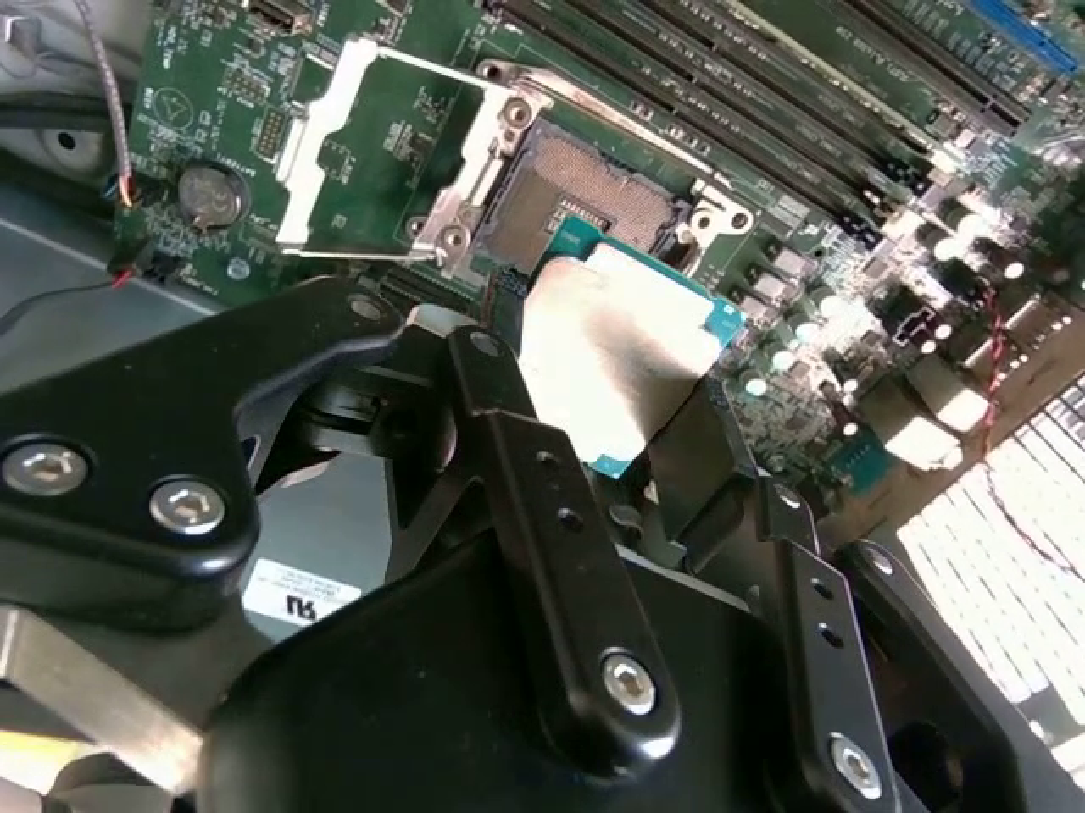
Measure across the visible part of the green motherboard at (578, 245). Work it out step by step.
Real size ≈ 32.1 cm
Edge pixels: (119, 245), (1043, 245)
Size in pixels = 1043 - 119 = 924 px
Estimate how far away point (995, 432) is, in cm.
23.7
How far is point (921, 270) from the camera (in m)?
0.236
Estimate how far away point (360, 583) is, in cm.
19.4
